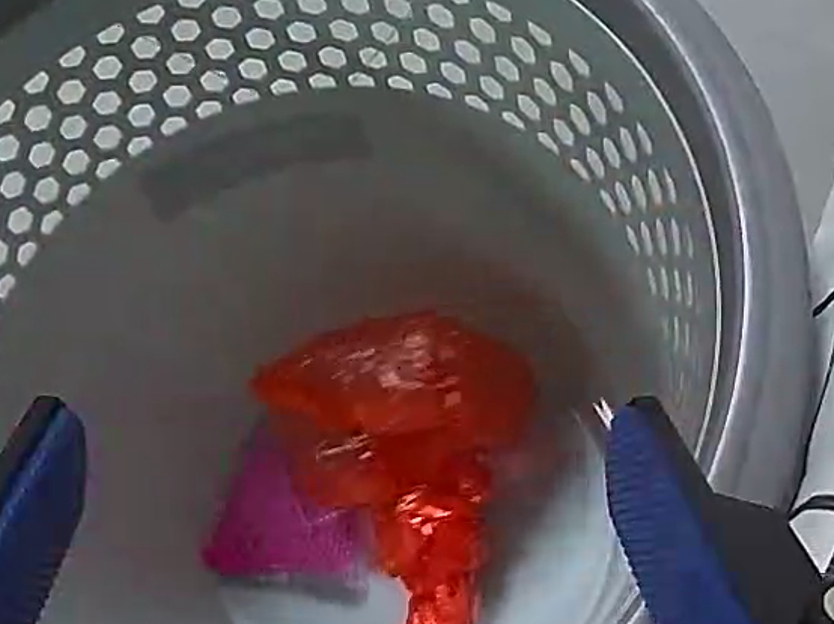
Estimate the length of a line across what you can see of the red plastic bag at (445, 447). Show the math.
Actual span ~ 8.8 cm
Endpoints: (360, 507), (534, 386)
Span in pixels = sqrt((534 - 360)**2 + (507 - 386)**2) = 212 px
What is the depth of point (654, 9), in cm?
18.7
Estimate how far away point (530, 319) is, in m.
0.36
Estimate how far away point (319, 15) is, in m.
0.29
